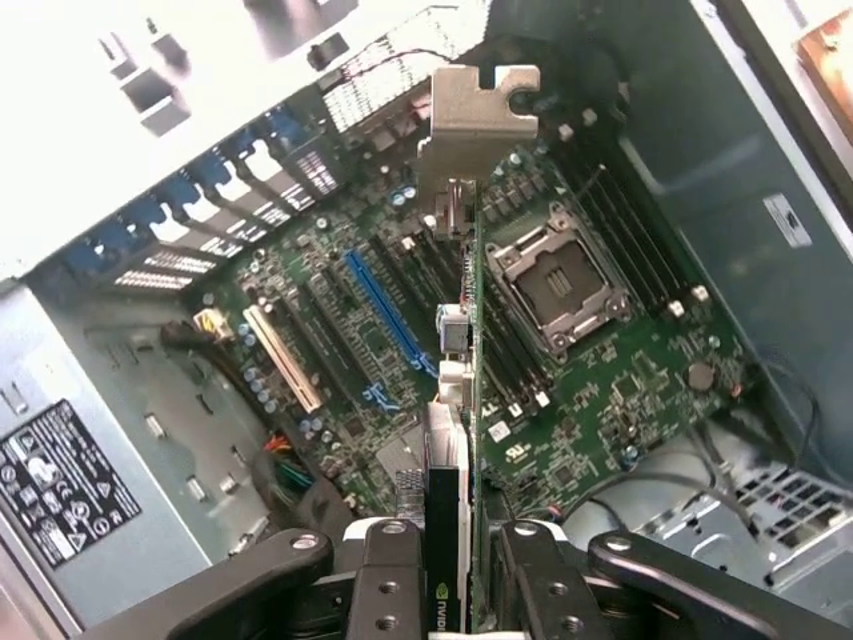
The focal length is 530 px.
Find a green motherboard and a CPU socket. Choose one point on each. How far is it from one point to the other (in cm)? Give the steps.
Green motherboard: pixel (348, 283), depth ≈ 38.3 cm
CPU socket: pixel (561, 283), depth ≈ 38.1 cm
Offset across the image ≈ 15.5 cm
Depth offset = 38.3 - 38.1 = 0.2 cm
Distance = √(offset across the image² + depth offset²) = √(15.5² + 0.2²) = 15.5 cm
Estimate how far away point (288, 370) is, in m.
0.372
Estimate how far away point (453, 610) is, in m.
0.122
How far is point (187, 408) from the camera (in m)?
0.305
